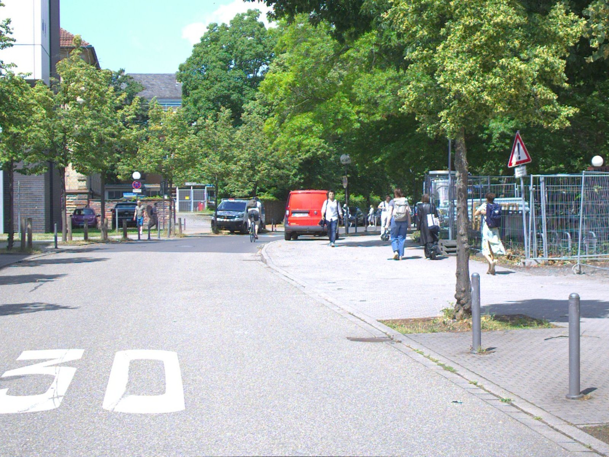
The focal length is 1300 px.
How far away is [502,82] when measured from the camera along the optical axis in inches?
558

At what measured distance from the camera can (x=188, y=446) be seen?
814 centimetres

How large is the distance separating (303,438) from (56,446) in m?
1.62

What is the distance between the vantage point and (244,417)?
30.6 feet

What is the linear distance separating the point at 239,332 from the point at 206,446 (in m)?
7.34

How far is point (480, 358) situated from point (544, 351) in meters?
1.05

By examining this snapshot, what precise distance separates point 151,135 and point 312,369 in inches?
1588

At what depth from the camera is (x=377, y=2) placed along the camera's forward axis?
116 ft

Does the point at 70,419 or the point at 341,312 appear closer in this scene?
the point at 70,419

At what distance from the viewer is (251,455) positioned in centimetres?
794

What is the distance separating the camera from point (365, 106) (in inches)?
2257

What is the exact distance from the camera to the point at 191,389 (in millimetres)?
10565

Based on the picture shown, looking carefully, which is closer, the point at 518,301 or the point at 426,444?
the point at 426,444

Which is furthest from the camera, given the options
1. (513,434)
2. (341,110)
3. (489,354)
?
(341,110)

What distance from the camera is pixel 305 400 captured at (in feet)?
33.2

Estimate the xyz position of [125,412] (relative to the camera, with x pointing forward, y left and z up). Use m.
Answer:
(9.39, 1.29, -1.32)

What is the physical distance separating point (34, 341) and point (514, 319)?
6202 mm

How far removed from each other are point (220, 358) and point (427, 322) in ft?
14.9

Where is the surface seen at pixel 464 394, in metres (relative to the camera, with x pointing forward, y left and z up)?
(10.76, -1.32, -1.36)

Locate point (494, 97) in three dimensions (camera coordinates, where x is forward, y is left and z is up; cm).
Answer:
(1425, -207, 142)

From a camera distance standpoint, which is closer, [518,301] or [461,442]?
[461,442]

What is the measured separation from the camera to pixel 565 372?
11.6m

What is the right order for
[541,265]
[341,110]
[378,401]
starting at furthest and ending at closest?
[341,110] > [541,265] > [378,401]
